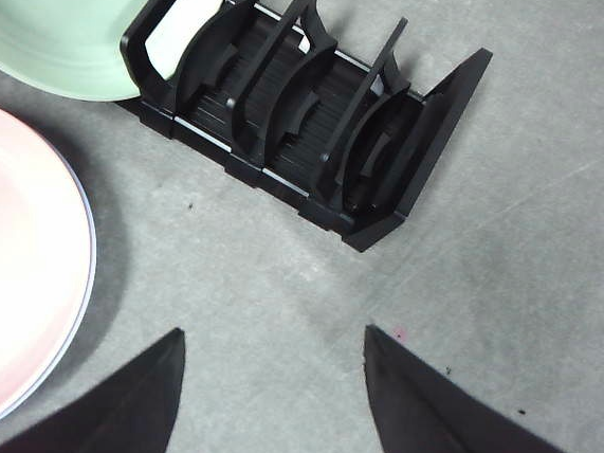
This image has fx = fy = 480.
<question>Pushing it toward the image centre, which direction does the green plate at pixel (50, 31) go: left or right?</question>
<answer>right</answer>
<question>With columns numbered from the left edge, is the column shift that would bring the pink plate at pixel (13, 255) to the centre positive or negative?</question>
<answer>positive</answer>
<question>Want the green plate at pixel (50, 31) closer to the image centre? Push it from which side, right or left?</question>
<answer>left</answer>
